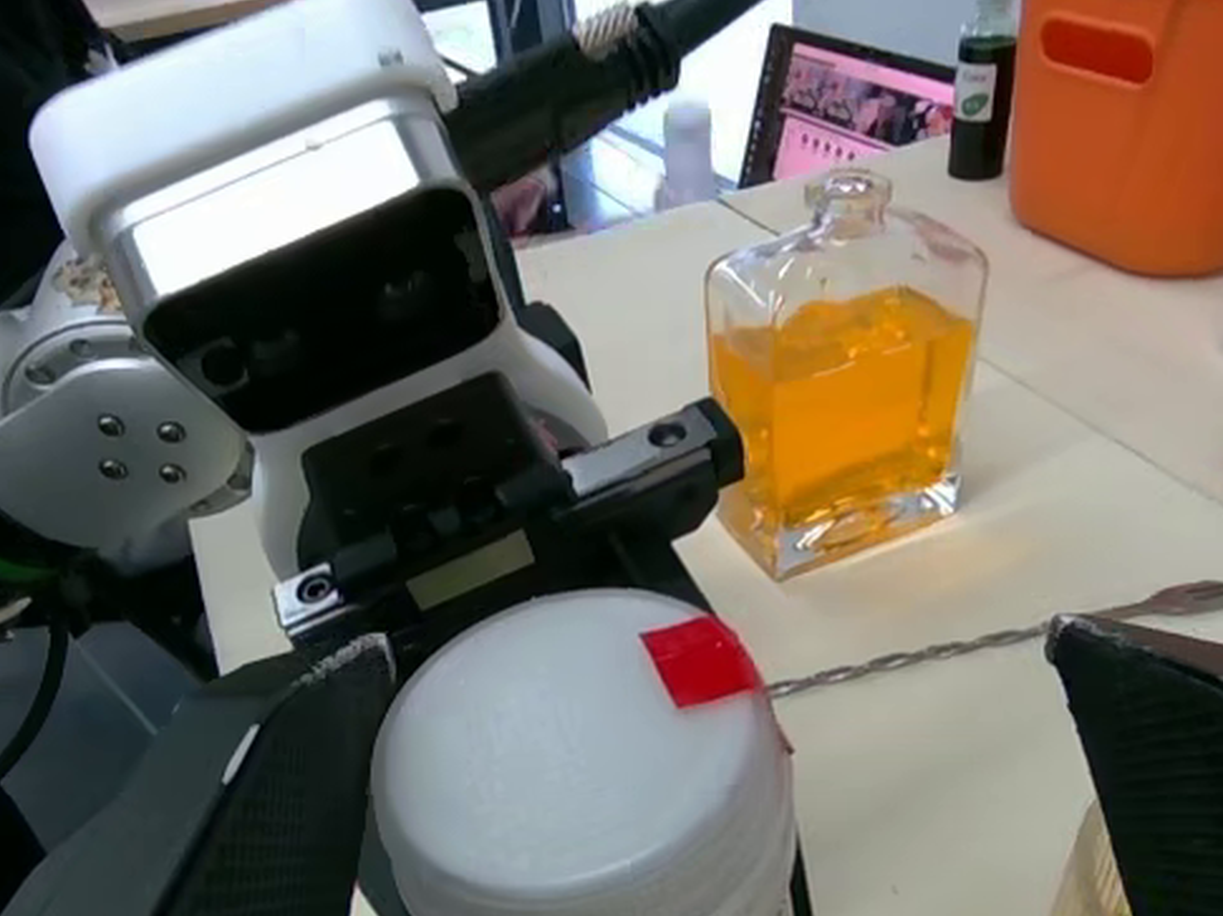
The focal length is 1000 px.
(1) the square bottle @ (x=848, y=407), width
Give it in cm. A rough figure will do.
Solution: Around 10 centimeters
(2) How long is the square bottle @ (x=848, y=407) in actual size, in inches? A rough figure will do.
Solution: Around 6 inches
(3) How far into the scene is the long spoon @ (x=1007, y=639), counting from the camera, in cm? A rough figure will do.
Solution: Around 36 centimeters
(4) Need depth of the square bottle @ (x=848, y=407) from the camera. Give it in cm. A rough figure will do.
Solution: Around 36 centimeters
